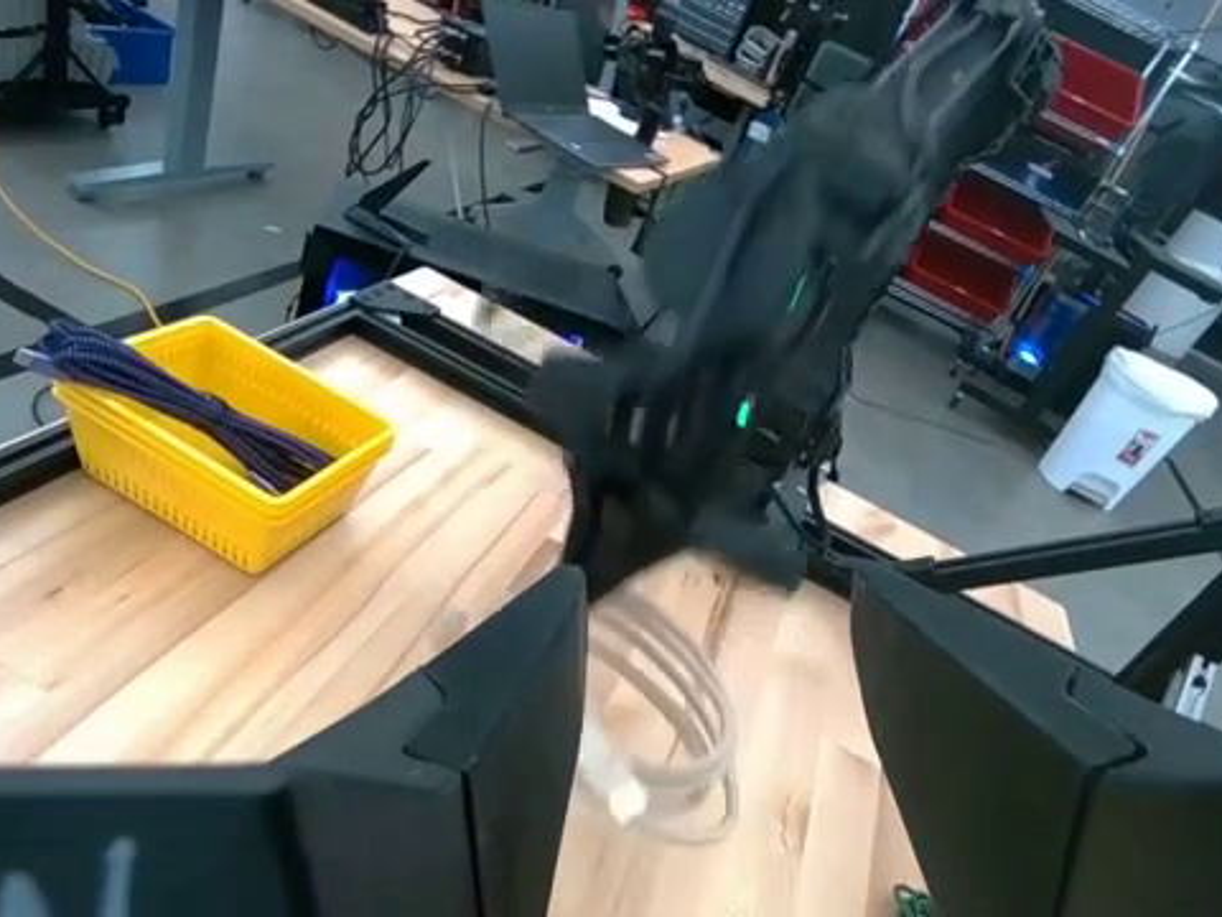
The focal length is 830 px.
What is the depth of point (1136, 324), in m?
3.573
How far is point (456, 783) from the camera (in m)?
0.056
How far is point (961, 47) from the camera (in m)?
0.449
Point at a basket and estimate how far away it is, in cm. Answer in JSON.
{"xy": [148, 457], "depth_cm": 44.5}
